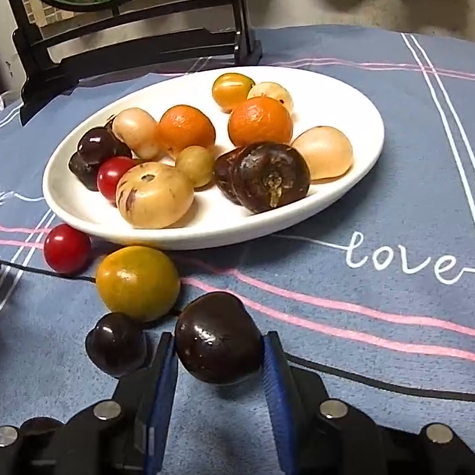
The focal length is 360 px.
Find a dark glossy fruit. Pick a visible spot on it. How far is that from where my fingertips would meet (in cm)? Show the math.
Where the fingertips would meet: pixel (225, 350), depth ~ 12.9 cm
Dark glossy fruit: pixel (219, 339), depth ~ 12.1 cm
Ahead = object depth - fingertip depth = 12.1 - 12.9 = -0.8 cm
Right of the fingertips ~ -0.2 cm
Down from the fingertips ~ -0.7 cm
Distance = sqrt(ahead**2 + right**2 + down**2) = sqrt((-0.8)**2 + (-0.2)**2 + (-0.7)**2) = 1.1 cm
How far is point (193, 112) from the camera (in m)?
0.237
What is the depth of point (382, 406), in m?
0.125
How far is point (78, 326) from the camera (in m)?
0.183
